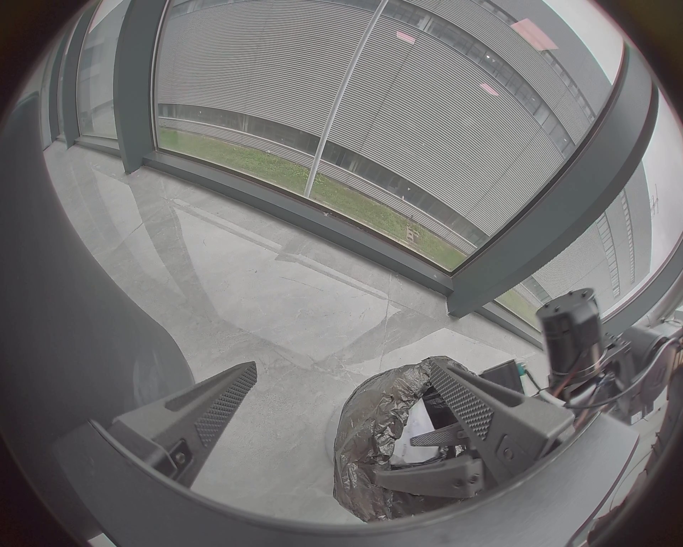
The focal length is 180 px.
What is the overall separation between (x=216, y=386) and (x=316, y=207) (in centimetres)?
59.6

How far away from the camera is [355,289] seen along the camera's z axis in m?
0.527

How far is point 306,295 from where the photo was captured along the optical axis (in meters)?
0.460

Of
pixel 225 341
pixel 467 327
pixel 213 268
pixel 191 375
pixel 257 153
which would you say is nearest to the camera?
pixel 191 375

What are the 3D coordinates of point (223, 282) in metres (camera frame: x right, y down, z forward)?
(-0.279, 0.021, 0.393)

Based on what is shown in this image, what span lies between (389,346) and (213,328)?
0.423m

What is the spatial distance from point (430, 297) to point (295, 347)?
0.497 m

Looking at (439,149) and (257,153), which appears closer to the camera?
(439,149)

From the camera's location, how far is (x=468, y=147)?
0.345 metres

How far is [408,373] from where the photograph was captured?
0.592 feet

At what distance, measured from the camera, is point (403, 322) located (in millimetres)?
522

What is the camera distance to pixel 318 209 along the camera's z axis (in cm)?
59.4

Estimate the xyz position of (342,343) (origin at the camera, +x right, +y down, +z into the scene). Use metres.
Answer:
(0.002, 0.163, 0.422)

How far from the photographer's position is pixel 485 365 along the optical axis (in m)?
0.541

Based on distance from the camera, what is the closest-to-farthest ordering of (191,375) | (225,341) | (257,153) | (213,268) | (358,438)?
(358,438), (191,375), (225,341), (213,268), (257,153)

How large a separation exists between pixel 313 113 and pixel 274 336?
1.806ft

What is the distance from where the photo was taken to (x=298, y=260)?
0.510 m

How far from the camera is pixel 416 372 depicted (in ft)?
0.587

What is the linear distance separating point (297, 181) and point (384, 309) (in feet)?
1.571

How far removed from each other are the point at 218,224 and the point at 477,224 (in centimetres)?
79.6

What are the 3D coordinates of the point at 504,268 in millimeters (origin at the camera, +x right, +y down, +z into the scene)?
(487, -16, 437)

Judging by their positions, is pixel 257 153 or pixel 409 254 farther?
pixel 409 254

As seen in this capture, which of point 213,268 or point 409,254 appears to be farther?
point 409,254
